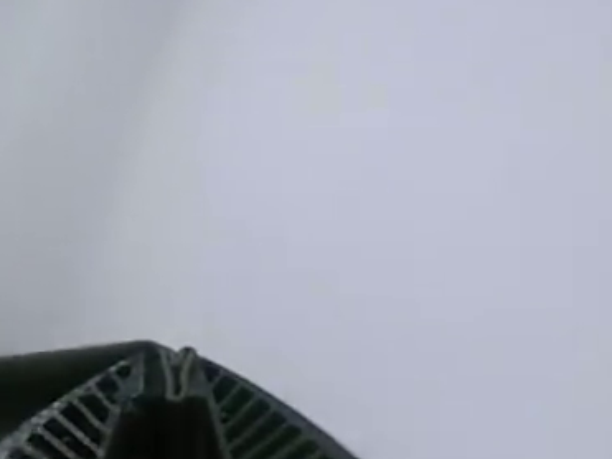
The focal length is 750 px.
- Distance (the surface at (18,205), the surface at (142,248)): 38.3 cm.
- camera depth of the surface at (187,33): 95.9 cm.
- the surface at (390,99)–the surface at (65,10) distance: 75.8 cm.
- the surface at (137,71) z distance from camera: 102.1 cm.
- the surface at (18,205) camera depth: 117.6 cm.
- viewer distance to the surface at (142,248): 90.6 cm.
